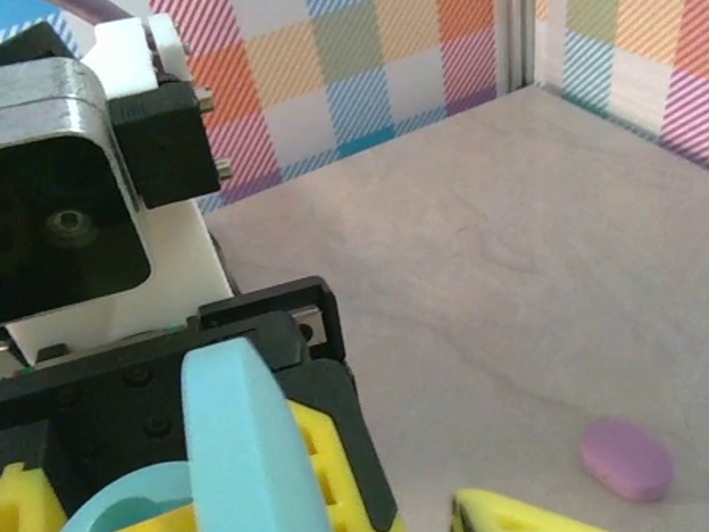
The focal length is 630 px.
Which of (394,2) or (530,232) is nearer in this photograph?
(530,232)

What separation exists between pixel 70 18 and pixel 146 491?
2.190ft

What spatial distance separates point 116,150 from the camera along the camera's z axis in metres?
0.111

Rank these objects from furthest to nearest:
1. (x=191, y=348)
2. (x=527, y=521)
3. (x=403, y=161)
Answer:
(x=403, y=161)
(x=191, y=348)
(x=527, y=521)

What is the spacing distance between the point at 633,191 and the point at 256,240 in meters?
0.408

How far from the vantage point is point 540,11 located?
0.843 metres

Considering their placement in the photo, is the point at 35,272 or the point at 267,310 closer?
the point at 35,272

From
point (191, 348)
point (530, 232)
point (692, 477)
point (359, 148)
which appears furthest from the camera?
point (359, 148)

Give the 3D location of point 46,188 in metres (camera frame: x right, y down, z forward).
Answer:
(-0.050, -0.013, 0.102)

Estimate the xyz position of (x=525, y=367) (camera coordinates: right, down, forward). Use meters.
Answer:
(0.138, 0.082, 0.501)

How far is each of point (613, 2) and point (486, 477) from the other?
22.56 inches

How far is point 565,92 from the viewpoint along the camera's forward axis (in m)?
0.855

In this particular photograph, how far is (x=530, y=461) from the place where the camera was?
43.6 centimetres

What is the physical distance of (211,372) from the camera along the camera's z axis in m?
0.080

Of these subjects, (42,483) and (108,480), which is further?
(108,480)

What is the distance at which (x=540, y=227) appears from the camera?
633mm

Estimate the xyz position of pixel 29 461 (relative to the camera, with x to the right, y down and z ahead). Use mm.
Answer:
(-64, 38, 120)

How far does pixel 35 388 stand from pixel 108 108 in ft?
0.205

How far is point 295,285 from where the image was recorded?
0.526ft

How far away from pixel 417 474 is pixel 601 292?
0.781 ft

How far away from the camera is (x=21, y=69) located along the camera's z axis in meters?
0.107

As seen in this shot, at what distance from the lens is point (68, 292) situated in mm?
119

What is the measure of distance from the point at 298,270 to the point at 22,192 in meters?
0.547
